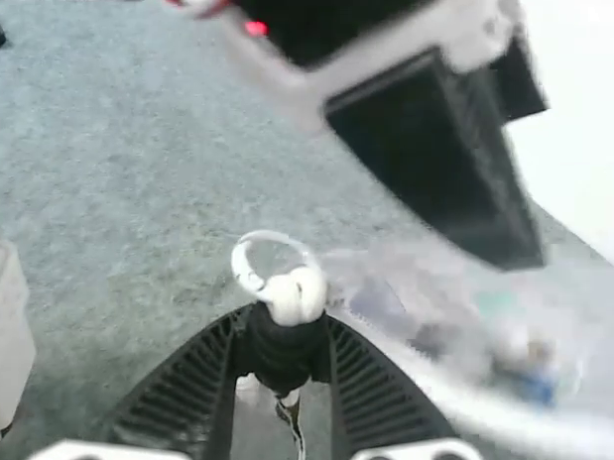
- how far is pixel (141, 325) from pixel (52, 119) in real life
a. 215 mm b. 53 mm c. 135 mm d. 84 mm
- a
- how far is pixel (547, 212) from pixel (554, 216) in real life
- 10 mm
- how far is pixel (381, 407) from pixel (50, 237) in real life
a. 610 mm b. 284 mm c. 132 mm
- b
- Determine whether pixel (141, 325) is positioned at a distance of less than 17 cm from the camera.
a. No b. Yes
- a
